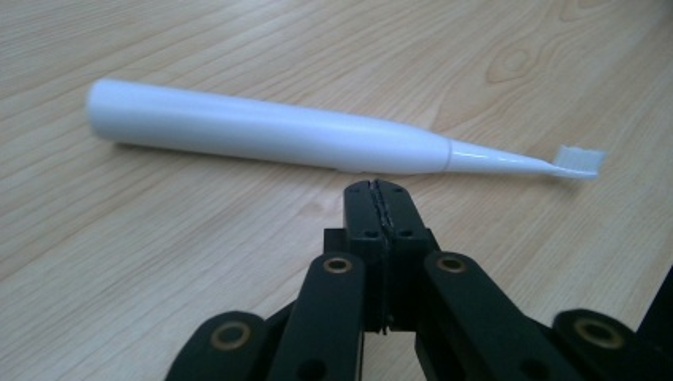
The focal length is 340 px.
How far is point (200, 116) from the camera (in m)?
0.135
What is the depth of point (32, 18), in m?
0.167
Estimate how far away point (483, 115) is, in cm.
18.9
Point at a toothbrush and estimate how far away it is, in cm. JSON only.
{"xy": [159, 116], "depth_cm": 13.3}
